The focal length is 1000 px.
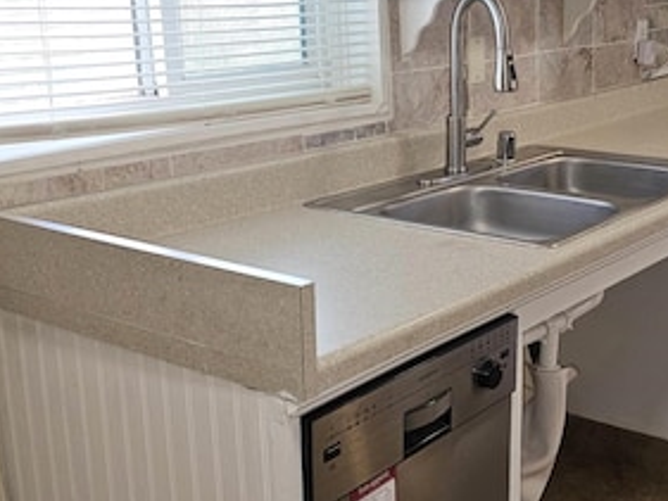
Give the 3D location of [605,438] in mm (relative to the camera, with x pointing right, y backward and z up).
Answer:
(750, -2717, -523)

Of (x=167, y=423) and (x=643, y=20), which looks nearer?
(x=167, y=423)

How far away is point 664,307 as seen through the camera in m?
2.46

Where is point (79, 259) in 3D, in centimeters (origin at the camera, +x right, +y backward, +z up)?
(-32, -137, -1)

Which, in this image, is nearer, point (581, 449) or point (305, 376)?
point (305, 376)

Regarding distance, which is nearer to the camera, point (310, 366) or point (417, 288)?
point (310, 366)

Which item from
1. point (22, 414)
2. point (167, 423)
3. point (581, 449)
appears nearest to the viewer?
point (167, 423)

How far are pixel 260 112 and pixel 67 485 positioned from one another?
0.78 m

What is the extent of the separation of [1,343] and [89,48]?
0.48 m

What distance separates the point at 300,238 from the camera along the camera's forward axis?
5.69 feet

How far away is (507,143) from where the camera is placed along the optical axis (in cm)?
226

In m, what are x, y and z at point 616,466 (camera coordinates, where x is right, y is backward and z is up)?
(0.78, -2.70, -0.60)

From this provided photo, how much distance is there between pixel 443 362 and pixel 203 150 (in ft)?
2.27

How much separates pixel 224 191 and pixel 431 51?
667 mm

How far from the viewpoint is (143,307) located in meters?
1.30

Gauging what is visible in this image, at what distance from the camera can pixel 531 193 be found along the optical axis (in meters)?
2.11

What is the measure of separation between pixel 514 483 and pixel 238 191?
73 cm

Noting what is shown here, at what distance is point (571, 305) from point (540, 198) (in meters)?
0.47

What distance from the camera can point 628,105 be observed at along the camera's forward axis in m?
2.92

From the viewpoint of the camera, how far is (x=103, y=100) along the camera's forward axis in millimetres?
1729

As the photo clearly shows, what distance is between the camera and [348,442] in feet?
4.09

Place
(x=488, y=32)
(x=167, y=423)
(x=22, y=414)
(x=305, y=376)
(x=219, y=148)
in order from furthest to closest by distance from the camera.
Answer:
(x=488, y=32)
(x=219, y=148)
(x=22, y=414)
(x=167, y=423)
(x=305, y=376)

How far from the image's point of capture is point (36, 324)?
59.1 inches
